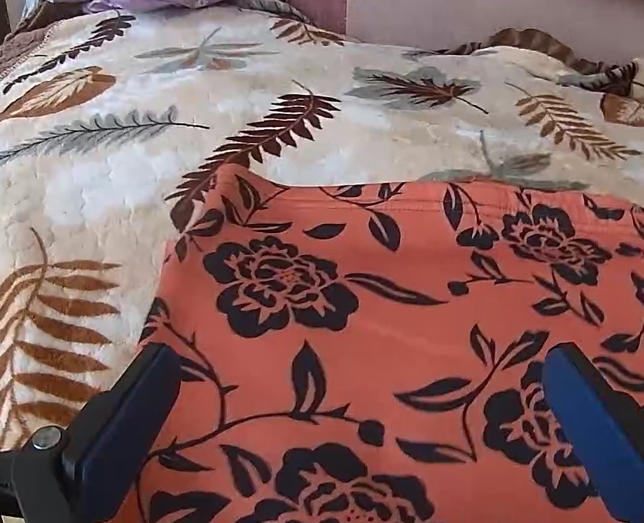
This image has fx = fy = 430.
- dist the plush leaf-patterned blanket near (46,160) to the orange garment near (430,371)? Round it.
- about 34 cm
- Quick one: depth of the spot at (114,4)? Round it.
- about 53 cm
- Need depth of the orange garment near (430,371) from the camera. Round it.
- about 18 cm
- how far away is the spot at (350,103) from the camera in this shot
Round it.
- about 40 cm
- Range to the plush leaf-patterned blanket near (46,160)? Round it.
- about 31 cm
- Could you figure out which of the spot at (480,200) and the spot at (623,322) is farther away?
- the spot at (480,200)
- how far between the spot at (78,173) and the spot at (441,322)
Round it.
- about 29 cm
